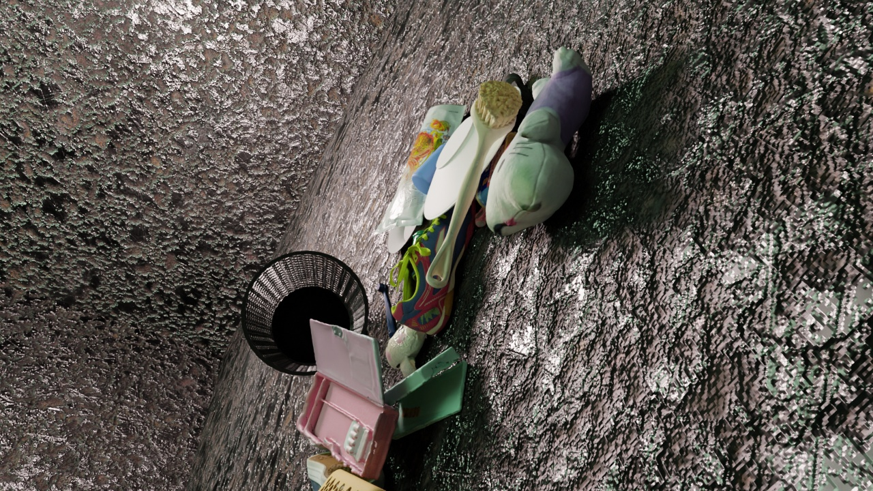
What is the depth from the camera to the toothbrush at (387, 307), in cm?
113.9
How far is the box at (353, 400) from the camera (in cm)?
85.2
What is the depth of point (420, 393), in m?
0.789
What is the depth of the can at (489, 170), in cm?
83.3
